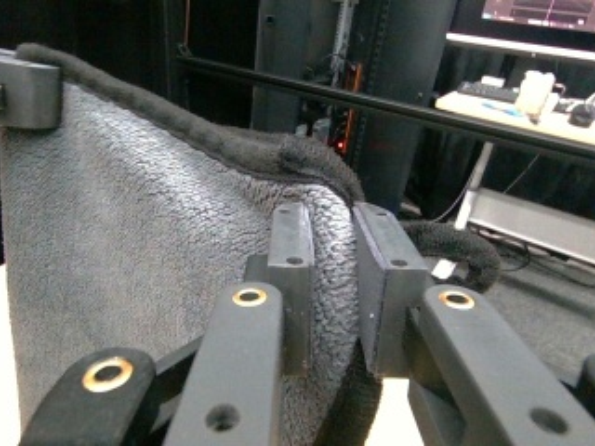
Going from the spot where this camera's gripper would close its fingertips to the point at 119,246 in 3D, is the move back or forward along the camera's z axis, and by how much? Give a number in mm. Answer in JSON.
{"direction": "forward", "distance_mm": 28}

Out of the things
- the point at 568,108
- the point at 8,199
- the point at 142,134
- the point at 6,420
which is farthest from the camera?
the point at 568,108

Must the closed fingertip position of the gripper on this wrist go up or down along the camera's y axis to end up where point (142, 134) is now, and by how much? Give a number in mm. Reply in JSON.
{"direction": "up", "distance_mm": 37}

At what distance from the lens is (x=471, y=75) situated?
179.5 cm

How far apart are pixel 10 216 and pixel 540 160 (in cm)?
189.3

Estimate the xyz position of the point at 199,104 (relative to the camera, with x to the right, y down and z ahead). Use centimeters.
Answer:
(-36.0, -43.7, 149.0)

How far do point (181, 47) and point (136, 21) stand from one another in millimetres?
151

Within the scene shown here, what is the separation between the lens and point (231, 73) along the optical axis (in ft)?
4.165

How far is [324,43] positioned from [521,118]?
1043mm

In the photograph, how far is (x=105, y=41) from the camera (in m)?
1.180

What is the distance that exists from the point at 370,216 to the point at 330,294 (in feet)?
0.068

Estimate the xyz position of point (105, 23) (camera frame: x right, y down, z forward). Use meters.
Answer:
(-0.553, -0.576, 1.154)

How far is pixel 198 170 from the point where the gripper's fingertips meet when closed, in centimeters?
4.7

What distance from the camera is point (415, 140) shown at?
58.32 inches

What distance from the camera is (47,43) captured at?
41.40 inches

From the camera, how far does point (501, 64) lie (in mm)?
1711

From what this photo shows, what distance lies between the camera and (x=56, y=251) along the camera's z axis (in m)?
0.163

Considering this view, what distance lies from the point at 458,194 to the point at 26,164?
195.2cm

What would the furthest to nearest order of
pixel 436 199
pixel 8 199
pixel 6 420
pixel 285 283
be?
pixel 436 199 → pixel 6 420 → pixel 8 199 → pixel 285 283

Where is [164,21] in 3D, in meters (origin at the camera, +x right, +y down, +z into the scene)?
(-0.409, -0.623, 1.238)

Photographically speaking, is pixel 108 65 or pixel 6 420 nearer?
pixel 6 420

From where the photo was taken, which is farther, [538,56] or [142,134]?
[538,56]

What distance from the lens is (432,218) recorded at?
202.5 centimetres

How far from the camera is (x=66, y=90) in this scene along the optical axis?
155mm

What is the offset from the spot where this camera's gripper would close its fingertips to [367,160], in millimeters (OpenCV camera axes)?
(324, -303, 1811)

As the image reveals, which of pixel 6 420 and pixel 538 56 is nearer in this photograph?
pixel 6 420

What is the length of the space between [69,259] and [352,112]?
1954mm
